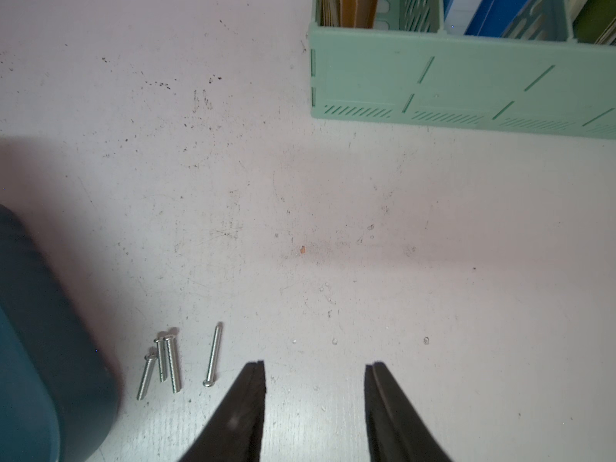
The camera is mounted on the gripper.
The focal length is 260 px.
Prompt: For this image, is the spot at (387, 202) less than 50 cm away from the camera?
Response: yep

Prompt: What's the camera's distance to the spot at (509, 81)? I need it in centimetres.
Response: ~18.2 cm

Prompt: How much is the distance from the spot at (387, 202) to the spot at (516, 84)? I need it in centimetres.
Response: ~12.4 cm

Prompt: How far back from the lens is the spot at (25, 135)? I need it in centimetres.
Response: ~25.6 cm

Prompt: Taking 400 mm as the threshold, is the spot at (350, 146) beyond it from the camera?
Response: nope

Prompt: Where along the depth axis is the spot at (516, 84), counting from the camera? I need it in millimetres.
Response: ~184 mm

